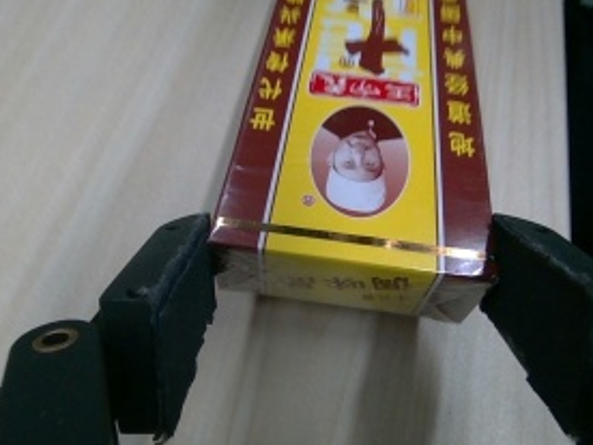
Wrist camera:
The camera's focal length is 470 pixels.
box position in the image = (359, 134)
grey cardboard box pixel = no grey cardboard box in view
